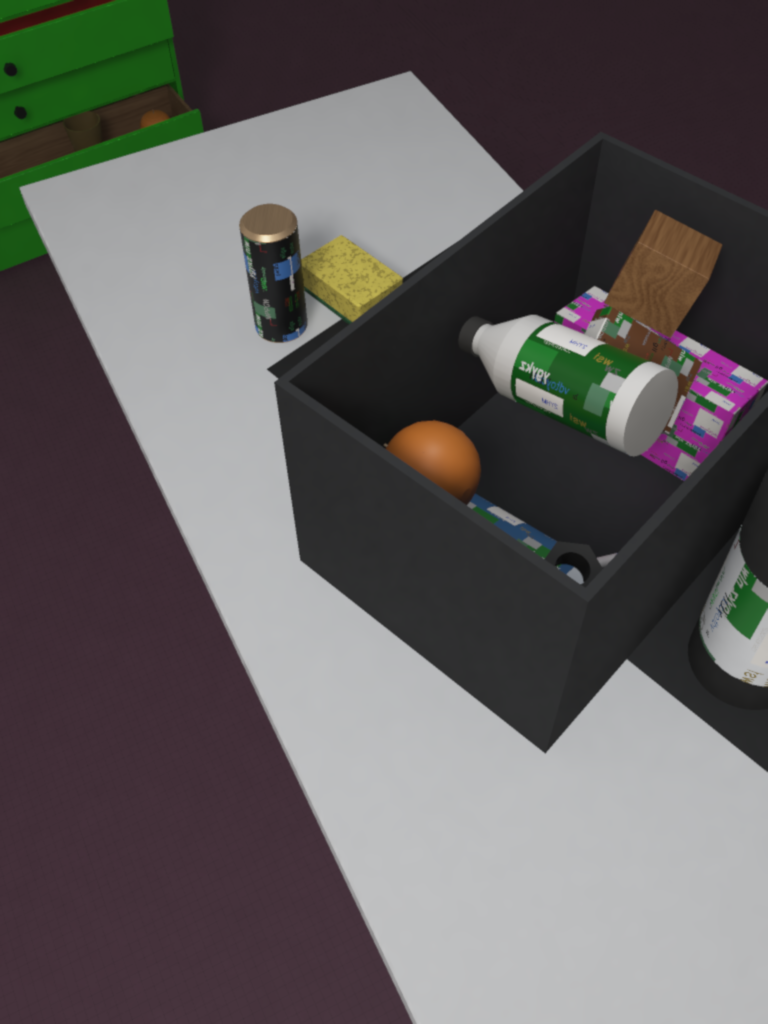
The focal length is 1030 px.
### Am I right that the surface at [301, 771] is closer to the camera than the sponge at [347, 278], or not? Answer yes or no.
Yes

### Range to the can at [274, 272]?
0.952 metres

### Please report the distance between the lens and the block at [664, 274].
0.784 metres

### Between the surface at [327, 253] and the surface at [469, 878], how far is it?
0.628 metres

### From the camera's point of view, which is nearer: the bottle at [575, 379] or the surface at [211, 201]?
The bottle at [575, 379]

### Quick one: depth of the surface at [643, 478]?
0.920 metres

